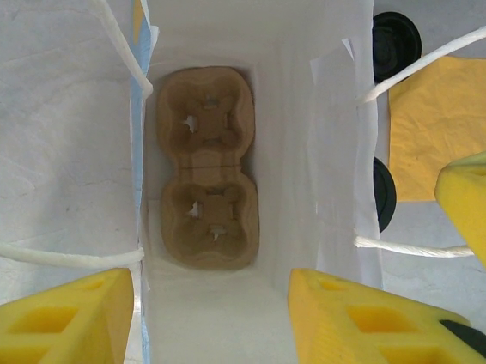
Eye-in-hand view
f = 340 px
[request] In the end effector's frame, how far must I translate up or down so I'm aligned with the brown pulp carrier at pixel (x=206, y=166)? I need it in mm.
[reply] 91mm down.
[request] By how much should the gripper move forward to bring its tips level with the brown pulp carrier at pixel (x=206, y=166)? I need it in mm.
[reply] 249mm.
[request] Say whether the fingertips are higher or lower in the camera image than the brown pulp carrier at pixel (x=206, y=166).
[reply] Lower.
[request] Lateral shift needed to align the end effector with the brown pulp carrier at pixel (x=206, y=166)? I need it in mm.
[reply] 3mm to the left.
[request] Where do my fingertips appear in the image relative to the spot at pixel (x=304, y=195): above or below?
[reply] Below.
